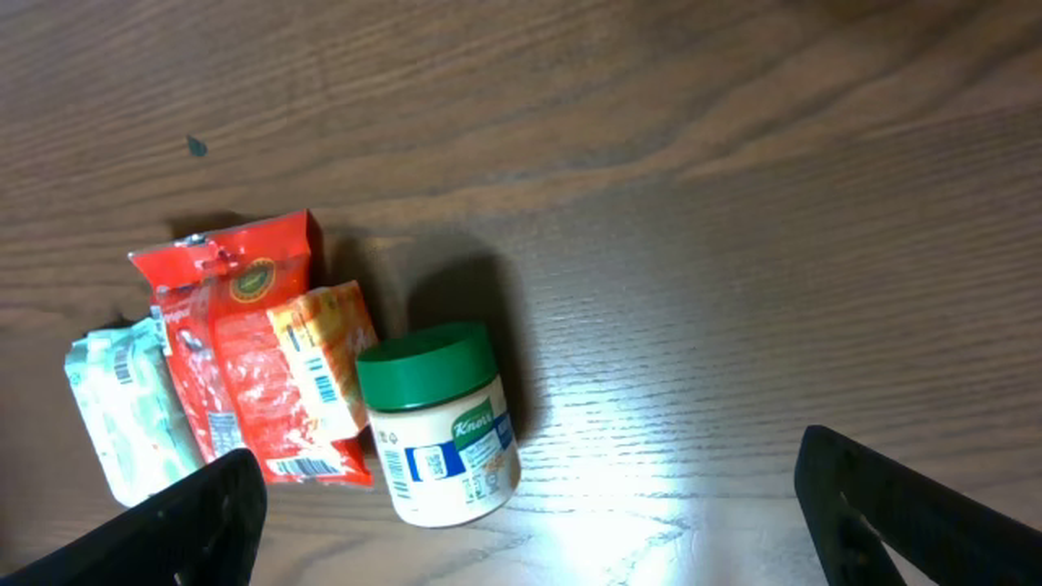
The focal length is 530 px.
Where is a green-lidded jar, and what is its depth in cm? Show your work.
Position in the image: (429, 373)
Endpoints: (376, 444), (506, 409)
Size in pixels = √((506 − 376)² + (444 − 409)²) = 135 px
Real size ≈ 6.2 cm
Distance from the camera = focal length × real size / size in pixels = 530 × 6.2 / 135 = 24.3 cm
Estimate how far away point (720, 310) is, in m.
0.25
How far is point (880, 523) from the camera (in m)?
0.07
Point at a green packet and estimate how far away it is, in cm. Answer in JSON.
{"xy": [118, 373], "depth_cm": 33.6}
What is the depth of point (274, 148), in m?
0.30
